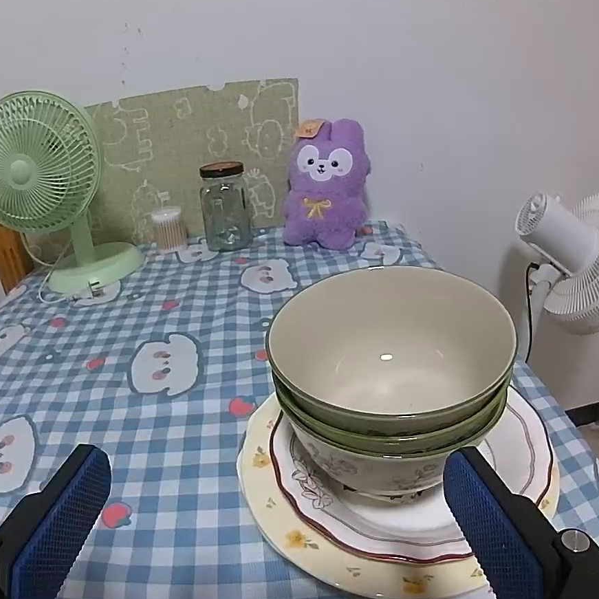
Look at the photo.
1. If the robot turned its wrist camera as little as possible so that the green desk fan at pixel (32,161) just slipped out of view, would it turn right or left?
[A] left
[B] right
[B]
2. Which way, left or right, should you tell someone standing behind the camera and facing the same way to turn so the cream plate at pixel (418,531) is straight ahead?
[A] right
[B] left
[A]
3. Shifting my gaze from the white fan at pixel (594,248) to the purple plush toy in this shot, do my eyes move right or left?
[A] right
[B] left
[B]
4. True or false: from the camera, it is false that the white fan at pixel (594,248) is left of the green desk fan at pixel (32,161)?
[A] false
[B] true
[B]
